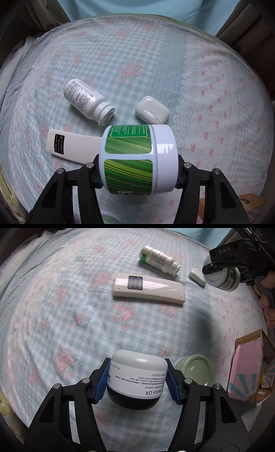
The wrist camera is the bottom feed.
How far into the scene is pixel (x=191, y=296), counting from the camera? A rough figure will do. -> 22cm
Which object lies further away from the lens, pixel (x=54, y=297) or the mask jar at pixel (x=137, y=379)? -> Pixel (x=54, y=297)
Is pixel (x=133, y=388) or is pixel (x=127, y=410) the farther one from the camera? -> Pixel (x=127, y=410)
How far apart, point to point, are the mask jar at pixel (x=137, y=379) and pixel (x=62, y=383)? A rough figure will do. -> 17cm
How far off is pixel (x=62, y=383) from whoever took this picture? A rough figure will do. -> 14cm
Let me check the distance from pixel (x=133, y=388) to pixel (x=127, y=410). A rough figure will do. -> 12cm
